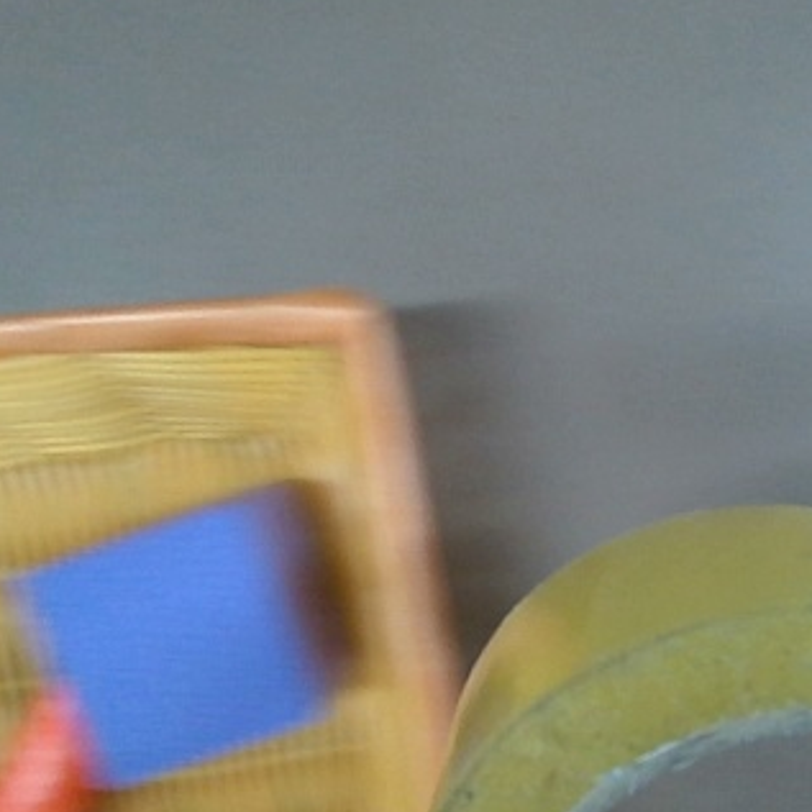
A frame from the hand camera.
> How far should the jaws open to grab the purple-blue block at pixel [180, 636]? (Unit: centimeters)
6.6 centimeters.
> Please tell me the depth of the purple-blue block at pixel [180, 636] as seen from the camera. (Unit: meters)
0.250 meters.
